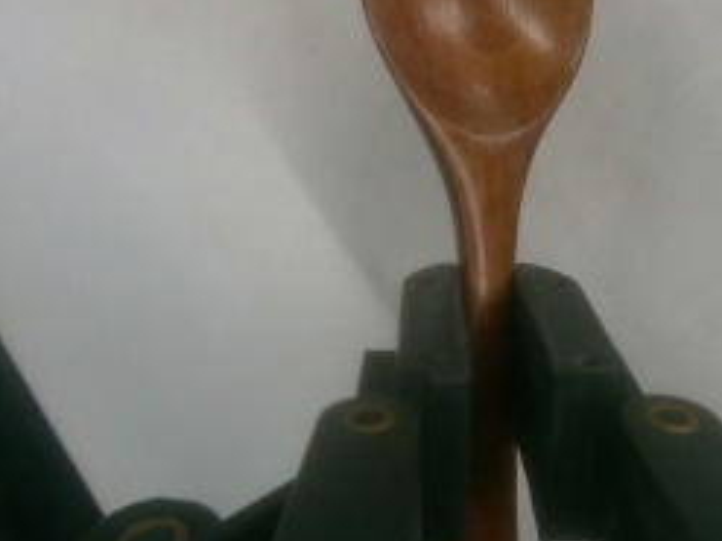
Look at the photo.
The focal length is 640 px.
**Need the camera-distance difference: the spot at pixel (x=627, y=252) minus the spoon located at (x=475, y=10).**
66 mm

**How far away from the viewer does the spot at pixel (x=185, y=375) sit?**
155 mm

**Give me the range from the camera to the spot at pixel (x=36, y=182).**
165 mm

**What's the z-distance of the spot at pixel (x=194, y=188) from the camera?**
162 mm

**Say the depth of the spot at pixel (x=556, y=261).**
152 mm

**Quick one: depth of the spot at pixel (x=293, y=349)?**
154 mm

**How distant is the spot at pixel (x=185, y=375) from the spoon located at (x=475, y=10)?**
108 mm

